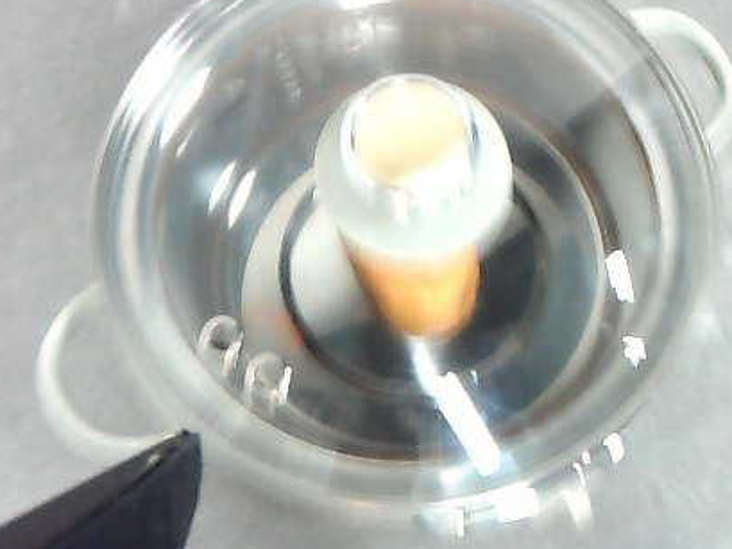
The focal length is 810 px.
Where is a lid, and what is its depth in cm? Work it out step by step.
Pixel: (194, 244)
Endpoints: (128, 90), (668, 342)
Size in pixels = sqrt((668 - 128)**2 + (342 - 90)**2) = 596 px
Actual size ~ 23.5 cm
Distance from the camera = focal length * actual size / size in pixels = 810 * 23.5 / 596 = 31.9 cm
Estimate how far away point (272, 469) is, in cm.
29.4
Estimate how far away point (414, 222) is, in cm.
27.6
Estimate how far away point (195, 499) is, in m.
0.128
